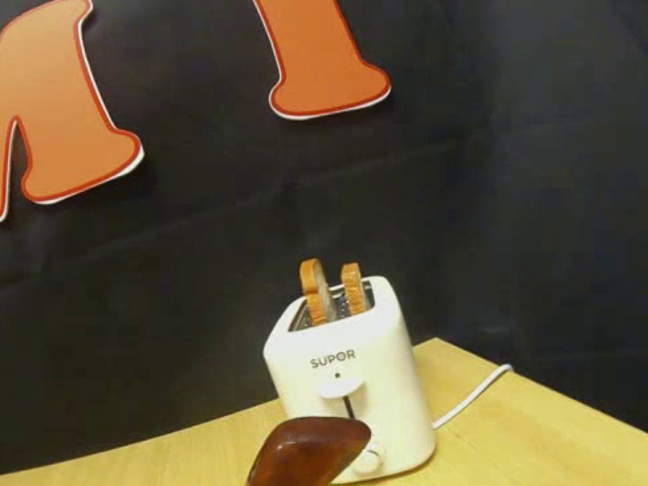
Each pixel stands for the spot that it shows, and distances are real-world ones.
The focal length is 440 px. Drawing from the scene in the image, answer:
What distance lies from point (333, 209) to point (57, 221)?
33.9cm

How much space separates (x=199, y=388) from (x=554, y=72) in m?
0.684

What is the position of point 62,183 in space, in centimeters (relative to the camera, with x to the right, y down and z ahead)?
(-30.1, -9.3, 43.2)

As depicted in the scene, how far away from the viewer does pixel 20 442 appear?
434mm

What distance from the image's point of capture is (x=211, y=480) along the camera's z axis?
1.200ft

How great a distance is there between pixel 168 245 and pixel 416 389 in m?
0.332

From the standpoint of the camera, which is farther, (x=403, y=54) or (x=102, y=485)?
(x=403, y=54)

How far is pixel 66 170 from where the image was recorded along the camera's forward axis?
17.00 inches

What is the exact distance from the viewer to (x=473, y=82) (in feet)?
1.776

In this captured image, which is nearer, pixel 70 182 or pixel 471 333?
pixel 70 182

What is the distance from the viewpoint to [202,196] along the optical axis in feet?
1.591

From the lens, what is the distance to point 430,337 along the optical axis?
0.592 m

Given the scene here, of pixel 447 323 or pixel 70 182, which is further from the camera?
pixel 447 323

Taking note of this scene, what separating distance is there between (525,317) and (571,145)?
28.3 cm

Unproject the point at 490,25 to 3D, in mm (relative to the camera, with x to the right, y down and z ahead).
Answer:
(246, -359, 501)

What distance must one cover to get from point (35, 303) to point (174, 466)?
0.290 m

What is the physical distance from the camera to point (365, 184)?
53.7 cm

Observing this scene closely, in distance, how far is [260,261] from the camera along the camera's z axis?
1.681 ft

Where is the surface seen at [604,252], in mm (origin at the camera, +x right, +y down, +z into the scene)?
(378, -6, 483)

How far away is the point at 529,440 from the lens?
0.317 m

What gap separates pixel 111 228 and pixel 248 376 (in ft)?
0.914
